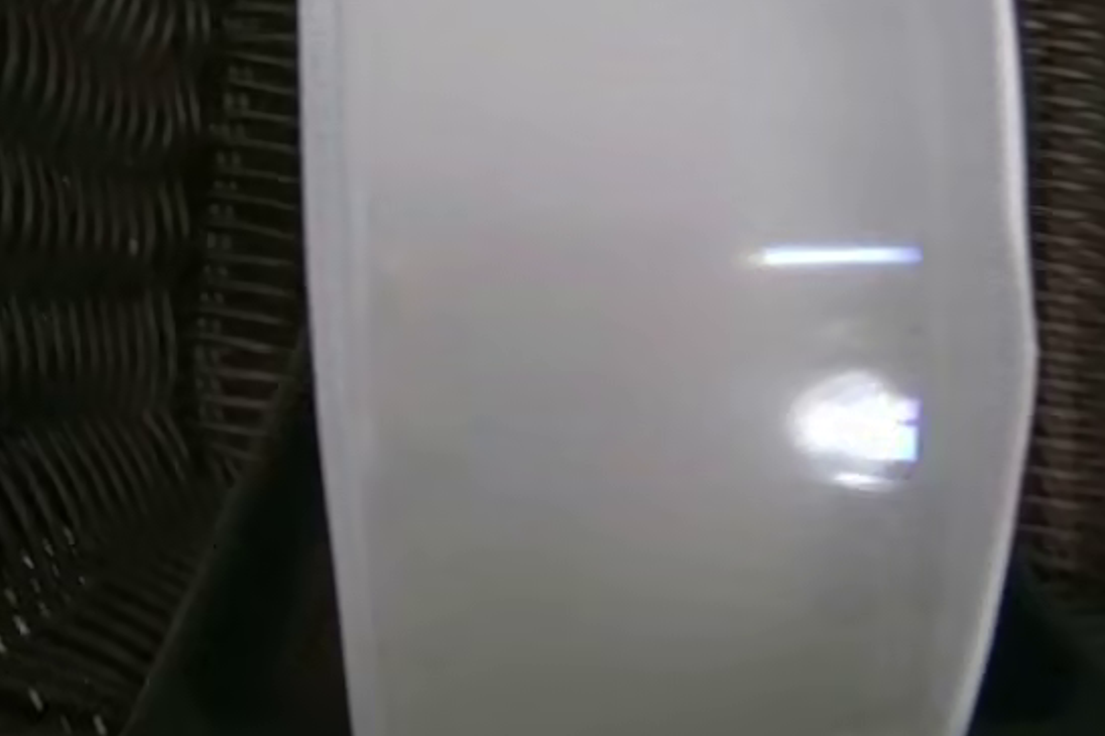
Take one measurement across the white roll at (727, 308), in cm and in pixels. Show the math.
Actual span ≈ 3.9 cm
Endpoints: (309, 311), (1033, 306)
Span in the image = √((1033 - 309)² + (311 - 306)²) = 724 px
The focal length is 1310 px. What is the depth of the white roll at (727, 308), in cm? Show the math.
Depth = focal length × actual span / span in the image = 1310 × 3.9 / 724 = 7.1 cm
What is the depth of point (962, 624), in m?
0.07
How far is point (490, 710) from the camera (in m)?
0.08
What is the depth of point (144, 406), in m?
0.24
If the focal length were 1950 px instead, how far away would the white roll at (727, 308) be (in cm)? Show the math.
Depth = focal length × actual span / span in the image = 1950 × 3.9 / 724 = 10.5 cm
